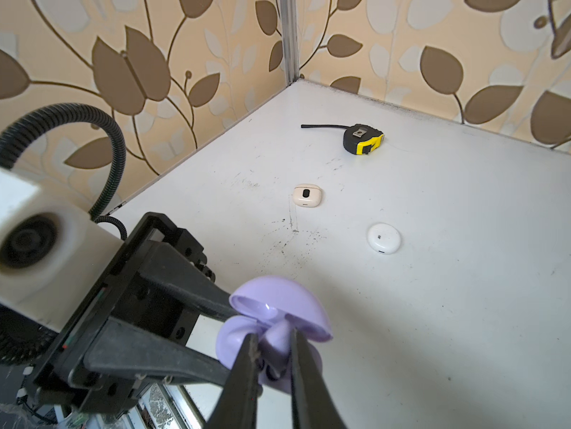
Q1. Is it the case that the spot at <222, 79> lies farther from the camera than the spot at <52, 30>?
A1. Yes

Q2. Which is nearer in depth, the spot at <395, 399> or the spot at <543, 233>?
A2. The spot at <395, 399>.

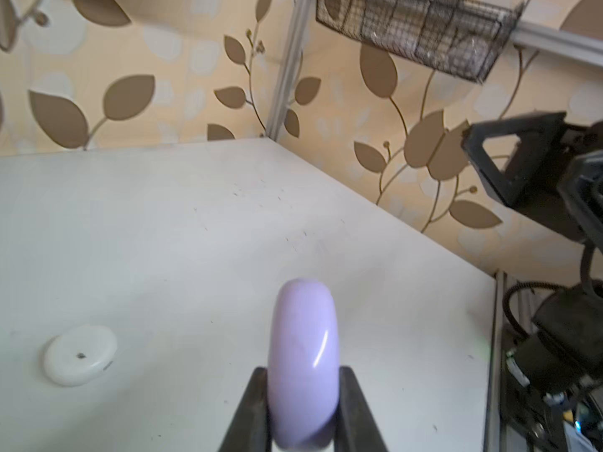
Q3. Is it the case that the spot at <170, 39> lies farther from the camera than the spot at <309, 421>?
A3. Yes

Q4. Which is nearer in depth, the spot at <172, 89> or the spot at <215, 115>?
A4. The spot at <172, 89>.

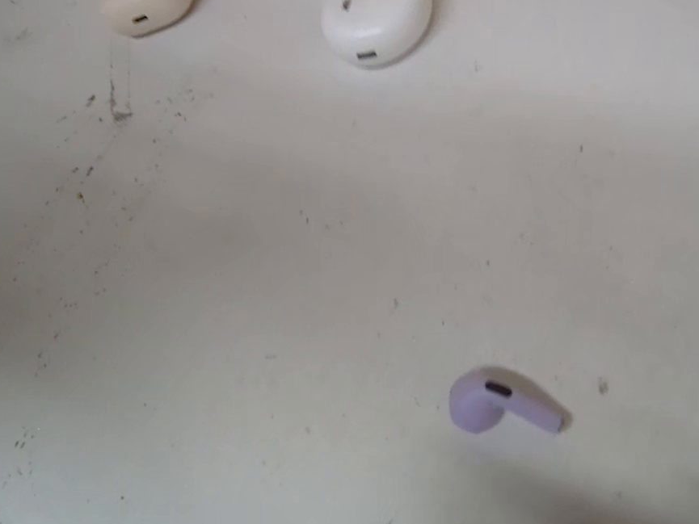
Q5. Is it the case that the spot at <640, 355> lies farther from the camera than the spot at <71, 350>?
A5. No

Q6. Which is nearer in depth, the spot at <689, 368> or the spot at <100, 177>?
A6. The spot at <689, 368>.

